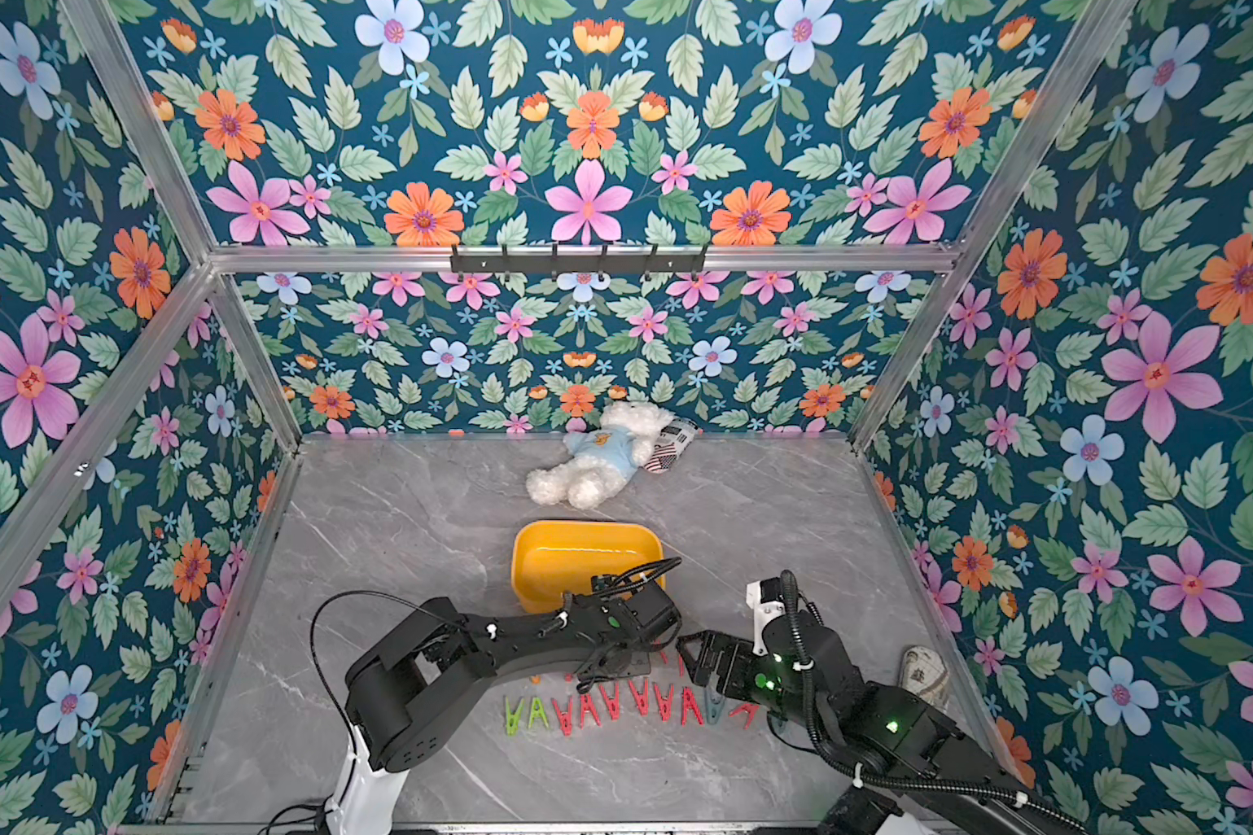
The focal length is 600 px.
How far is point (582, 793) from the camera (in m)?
0.81
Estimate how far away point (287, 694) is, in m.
0.90
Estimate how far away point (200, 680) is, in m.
0.96
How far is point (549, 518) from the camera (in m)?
1.07
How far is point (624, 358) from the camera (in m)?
1.12
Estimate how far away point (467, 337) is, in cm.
108.6
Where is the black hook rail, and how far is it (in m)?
(503, 262), 0.937 m
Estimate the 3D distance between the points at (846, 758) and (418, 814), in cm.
54.5
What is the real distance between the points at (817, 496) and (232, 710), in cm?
106.2
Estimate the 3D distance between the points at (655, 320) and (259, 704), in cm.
89.6
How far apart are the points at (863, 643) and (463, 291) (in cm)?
86.5
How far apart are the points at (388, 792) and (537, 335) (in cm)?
77.8
